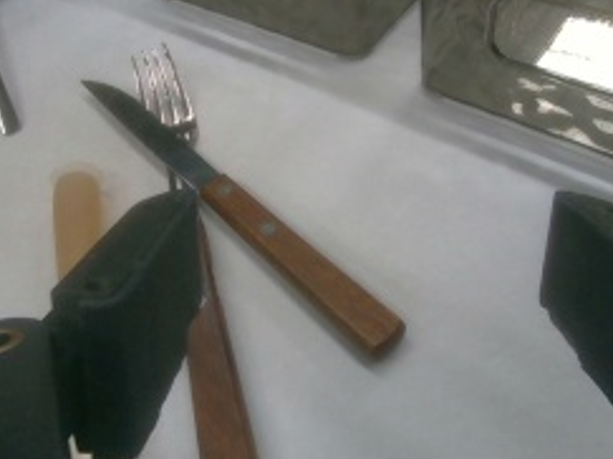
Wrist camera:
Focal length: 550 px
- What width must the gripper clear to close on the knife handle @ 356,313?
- about 14 millimeters
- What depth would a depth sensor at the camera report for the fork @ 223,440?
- about 159 millimeters
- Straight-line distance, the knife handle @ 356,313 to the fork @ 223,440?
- about 55 millimeters
